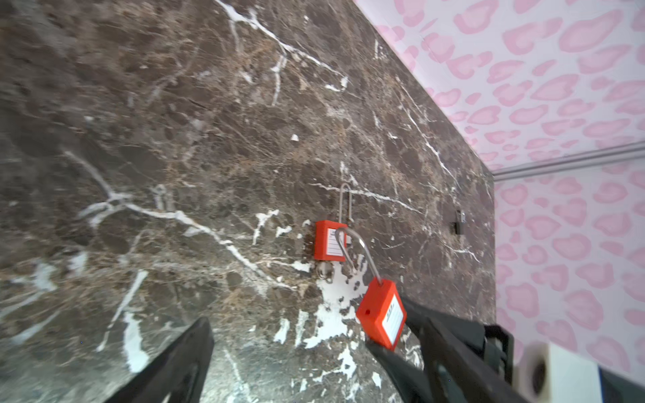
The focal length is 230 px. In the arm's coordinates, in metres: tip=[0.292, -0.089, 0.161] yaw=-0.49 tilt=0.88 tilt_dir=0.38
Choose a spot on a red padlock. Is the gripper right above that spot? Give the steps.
Red padlock: pixel (381, 314)
Spot straight below the gripper: (211, 282)
Offset right in the picture ≈ 0.098 m
Offset up in the picture ≈ -0.019 m
Picture right, in the arm's axes = (cos(yaw), sin(yaw)) = (cos(-0.49), sin(-0.49)) = (0.882, -0.471)
Picture up, in the arm's axes = (-sin(yaw), cos(yaw)) = (0.471, 0.882)
Move = offset right × picture right + offset up × picture up = 0.098 × (0.882, -0.471) + (-0.019) × (0.471, 0.882) = (0.077, -0.063) m
New position = tip + move = (0.292, -0.089) + (0.077, -0.063) = (0.369, -0.152) m
Length of the move = √(0.077² + (-0.063)²) = 0.099 m
Lined up (within 0.02 m)? 0.099 ≥ 0.02, so no
